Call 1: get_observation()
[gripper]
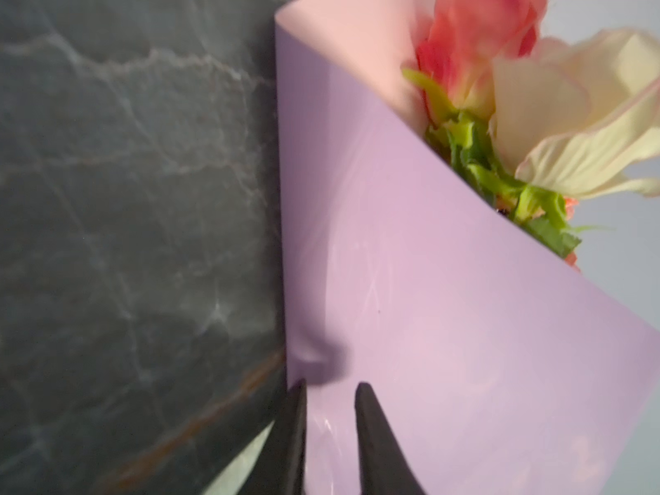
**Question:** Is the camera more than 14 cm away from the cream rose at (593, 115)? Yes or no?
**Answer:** no

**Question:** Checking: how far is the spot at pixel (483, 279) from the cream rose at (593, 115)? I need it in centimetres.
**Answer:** That's roughly 7.4 cm.

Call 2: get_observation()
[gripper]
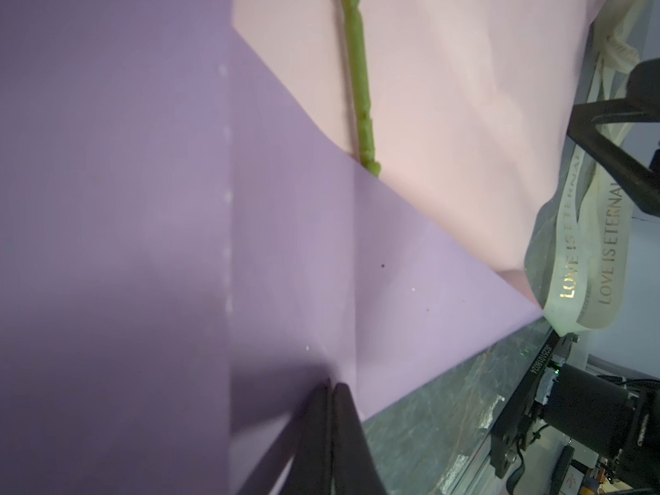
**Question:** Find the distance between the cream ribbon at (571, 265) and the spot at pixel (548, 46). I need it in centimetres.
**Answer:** They're about 16.8 cm apart.

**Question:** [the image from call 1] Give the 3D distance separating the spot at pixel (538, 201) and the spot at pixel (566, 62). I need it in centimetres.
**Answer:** Estimated: 5.0 cm.

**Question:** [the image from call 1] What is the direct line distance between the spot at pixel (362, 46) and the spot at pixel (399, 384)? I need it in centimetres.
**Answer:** I'd say 12.5 cm.

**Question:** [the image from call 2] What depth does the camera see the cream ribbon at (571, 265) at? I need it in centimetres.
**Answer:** The camera is 23.2 cm from the cream ribbon at (571, 265).

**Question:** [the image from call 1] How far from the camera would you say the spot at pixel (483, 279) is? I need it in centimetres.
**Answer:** The spot at pixel (483, 279) sits about 14.0 cm away.

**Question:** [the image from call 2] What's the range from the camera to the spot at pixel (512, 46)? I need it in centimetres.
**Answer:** Close to 11.1 cm.

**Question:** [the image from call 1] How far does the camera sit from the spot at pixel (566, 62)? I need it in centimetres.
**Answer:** Roughly 9.2 cm.

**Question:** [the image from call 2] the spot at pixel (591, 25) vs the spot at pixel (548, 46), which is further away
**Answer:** The spot at pixel (591, 25), I'd say.

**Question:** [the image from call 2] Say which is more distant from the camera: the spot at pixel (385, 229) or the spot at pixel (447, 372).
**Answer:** The spot at pixel (447, 372).

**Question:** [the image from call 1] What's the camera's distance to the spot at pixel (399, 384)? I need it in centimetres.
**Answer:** 11.6 cm, roughly.

